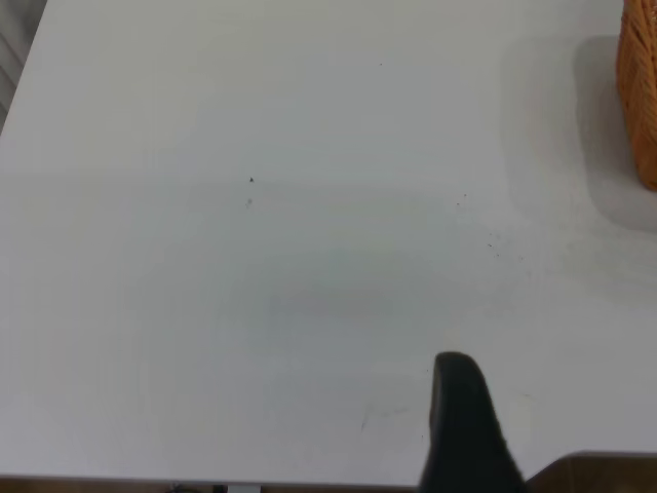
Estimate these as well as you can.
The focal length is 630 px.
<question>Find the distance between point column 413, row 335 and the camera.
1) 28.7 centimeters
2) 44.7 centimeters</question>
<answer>2</answer>
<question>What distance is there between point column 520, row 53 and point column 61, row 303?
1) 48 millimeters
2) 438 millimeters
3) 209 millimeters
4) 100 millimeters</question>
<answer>2</answer>
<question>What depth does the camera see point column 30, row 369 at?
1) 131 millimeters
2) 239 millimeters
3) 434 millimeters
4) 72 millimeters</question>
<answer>3</answer>
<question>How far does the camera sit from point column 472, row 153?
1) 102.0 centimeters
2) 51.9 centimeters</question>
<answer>2</answer>
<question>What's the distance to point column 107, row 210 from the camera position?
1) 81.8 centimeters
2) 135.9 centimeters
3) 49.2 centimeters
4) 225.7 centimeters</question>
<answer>3</answer>
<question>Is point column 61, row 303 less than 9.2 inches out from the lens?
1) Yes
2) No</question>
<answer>2</answer>
